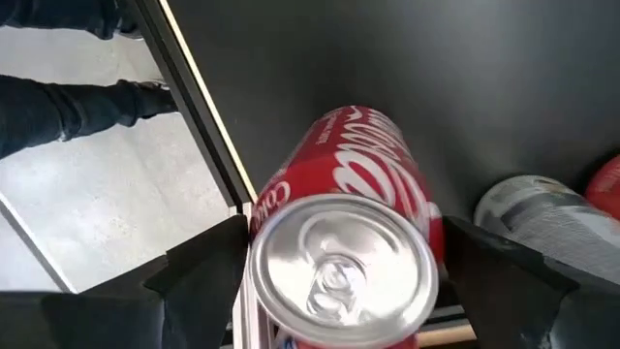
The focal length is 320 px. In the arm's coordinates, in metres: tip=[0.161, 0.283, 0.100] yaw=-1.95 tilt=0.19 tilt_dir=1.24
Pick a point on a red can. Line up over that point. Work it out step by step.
Red can: pixel (354, 242)
Spot straight below the gripper: (345, 230)
Offset right in the image ~ 0.004 m
Offset up in the image ~ 0.011 m (measured parallel to the ground, though from here the point appears below the landing spot)
Image right, in the arm's axes = (cos(yaw), sin(yaw)) = (cos(-1.95), sin(-1.95)) = (-0.370, -0.929)
Image up, in the arm's axes = (-sin(yaw), cos(yaw)) = (0.929, -0.370)
Move = offset right * image right + offset up * image up = 0.004 * (-0.370, -0.929) + 0.011 * (0.929, -0.370) = (0.009, -0.008) m
Target = tip + move = (0.161, 0.283) + (0.009, -0.008) = (0.170, 0.275) m
Distance to move = sqrt(0.009**2 + (-0.008)**2) = 0.012 m
Lined up before the move (within 0.02 m)? 0.012 < 0.02, so yes
